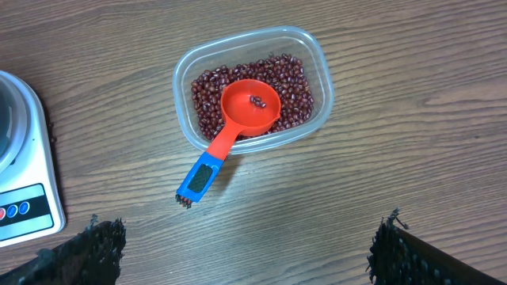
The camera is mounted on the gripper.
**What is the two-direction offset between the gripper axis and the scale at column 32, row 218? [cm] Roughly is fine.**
Move the gripper 26 centimetres left and 14 centimetres down.

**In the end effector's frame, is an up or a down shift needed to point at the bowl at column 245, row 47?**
To aim directly at the bowl at column 245, row 47, the end effector must shift, in its own frame, up.

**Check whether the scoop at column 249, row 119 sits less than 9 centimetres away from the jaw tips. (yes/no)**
no

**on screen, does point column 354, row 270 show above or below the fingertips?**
In the image, point column 354, row 270 is below the fingertips.

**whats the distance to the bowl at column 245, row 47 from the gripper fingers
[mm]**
Around 229 millimetres to the bowl at column 245, row 47.

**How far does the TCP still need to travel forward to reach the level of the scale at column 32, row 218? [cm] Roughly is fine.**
About 16 centimetres, forward only.

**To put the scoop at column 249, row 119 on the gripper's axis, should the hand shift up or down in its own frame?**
To aim directly at the scoop at column 249, row 119, the end effector must shift, in its own frame, down.

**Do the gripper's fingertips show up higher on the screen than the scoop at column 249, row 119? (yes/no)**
No.

